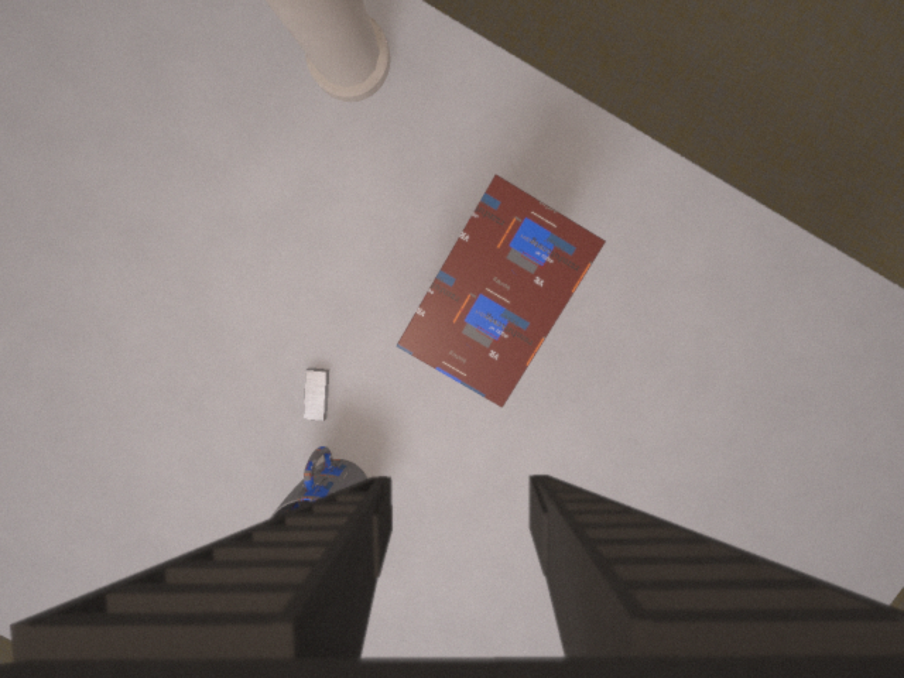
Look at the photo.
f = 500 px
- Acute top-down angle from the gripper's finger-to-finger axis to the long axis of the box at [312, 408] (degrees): 84°
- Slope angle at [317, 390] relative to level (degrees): 1°
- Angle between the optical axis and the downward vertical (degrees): 8°
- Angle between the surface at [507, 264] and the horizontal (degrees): 0°
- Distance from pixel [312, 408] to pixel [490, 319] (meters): 0.314 meters
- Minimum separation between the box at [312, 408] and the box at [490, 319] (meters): 0.127 meters
